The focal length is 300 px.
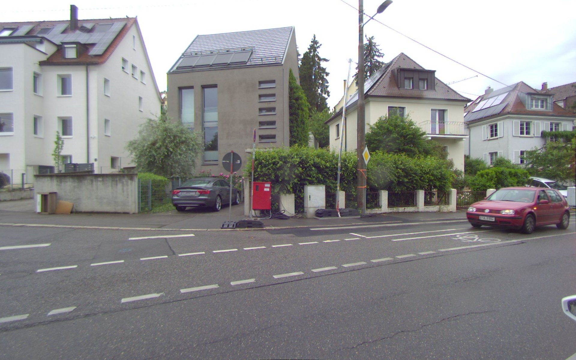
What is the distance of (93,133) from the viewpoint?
21.8 m

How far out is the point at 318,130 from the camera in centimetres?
3991

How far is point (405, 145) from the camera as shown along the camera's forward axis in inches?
706

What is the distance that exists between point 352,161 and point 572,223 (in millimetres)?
8558

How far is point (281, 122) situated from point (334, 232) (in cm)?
1117

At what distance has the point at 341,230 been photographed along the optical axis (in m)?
8.63

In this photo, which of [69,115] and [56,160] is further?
[69,115]

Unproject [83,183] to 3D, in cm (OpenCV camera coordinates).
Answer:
(-817, 6, 1166)

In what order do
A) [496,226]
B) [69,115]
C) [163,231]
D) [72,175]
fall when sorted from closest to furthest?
[163,231]
[496,226]
[72,175]
[69,115]

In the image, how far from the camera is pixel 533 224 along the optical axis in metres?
9.43

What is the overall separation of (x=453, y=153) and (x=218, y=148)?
1948 cm

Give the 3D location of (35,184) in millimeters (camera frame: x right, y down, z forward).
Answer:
(-10155, 102, 11763)

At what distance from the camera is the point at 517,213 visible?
9281 mm

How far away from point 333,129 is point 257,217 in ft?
76.0

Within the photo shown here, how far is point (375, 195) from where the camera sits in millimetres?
13815

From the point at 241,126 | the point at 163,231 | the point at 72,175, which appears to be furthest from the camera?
the point at 241,126

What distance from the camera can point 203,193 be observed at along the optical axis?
11.8m

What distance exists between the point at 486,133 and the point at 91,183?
1481 inches

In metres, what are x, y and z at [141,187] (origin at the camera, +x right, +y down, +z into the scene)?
(-6.25, 0.20, 12.39)

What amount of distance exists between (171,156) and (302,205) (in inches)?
297

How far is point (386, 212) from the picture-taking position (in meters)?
13.2

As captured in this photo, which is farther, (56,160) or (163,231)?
(56,160)

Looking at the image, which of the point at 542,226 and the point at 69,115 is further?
the point at 69,115
